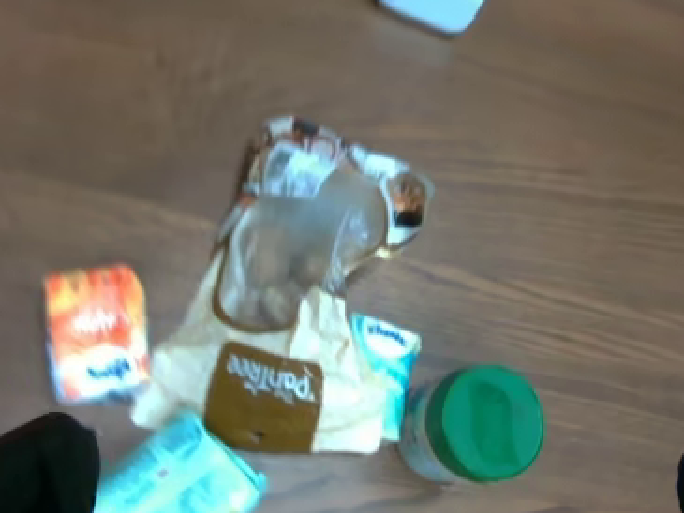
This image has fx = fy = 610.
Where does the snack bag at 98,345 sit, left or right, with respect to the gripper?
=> left
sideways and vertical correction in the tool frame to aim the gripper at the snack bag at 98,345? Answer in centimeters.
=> The gripper should go 16.4 cm left and 14.1 cm down.
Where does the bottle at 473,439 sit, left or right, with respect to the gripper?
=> right
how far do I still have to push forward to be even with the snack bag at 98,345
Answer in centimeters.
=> About 21.8 cm along the axis.
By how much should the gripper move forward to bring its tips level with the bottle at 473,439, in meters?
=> Approx. 0.188 m.
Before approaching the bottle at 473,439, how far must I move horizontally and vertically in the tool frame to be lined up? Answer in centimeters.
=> The alignment correction needed for the bottle at 473,439 in the tool frame is 5.3 cm right and 18.3 cm down.
